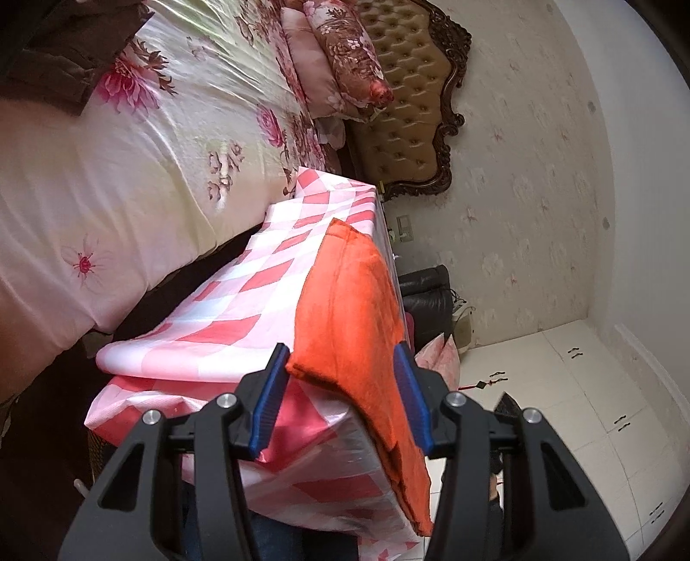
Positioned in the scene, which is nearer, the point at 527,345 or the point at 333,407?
the point at 333,407

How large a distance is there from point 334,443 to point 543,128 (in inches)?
86.67

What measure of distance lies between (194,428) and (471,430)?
8.1cm

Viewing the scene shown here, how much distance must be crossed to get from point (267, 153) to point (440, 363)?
1282 millimetres

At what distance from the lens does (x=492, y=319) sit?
190.4cm

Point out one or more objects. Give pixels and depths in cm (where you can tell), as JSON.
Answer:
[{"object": "cloth", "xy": [242, 311]}, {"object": "dark sofa", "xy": [427, 294], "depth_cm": 157.7}, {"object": "floral sheet", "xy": [130, 173], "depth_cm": 19.5}]

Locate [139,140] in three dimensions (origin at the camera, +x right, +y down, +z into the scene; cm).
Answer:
(-23.2, -16.4, 20.1)

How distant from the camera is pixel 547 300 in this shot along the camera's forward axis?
69.62 inches

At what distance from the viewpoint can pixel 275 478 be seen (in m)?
0.14

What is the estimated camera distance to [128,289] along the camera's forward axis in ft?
0.68

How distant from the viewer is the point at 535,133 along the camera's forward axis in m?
1.30

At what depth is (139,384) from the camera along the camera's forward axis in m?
0.14

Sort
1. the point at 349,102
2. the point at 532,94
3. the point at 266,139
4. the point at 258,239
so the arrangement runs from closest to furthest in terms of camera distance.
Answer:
1. the point at 258,239
2. the point at 266,139
3. the point at 349,102
4. the point at 532,94

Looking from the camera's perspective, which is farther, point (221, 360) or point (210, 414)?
point (221, 360)

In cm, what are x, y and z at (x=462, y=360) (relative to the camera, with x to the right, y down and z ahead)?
(96.3, 60.2, 196.4)

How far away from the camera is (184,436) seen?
0.202 feet

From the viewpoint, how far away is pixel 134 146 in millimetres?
196

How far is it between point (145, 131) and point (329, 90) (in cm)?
96.5
